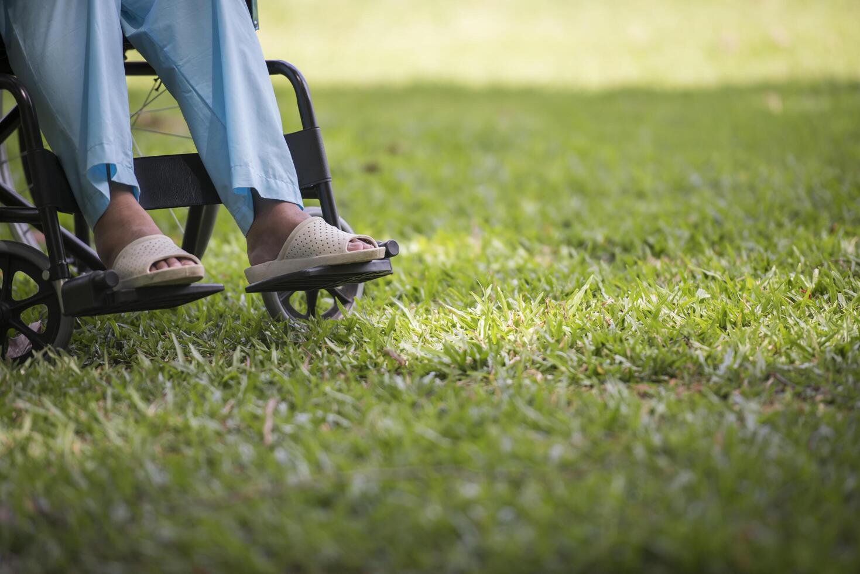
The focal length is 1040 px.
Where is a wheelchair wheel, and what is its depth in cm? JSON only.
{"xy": [315, 297], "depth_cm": 167.0}
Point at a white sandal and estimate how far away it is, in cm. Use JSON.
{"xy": [314, 251], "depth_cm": 143.2}
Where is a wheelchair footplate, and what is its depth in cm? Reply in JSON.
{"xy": [126, 300], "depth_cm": 134.1}
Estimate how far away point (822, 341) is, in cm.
142.1
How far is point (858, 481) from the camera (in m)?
1.127
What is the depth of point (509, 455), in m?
1.169
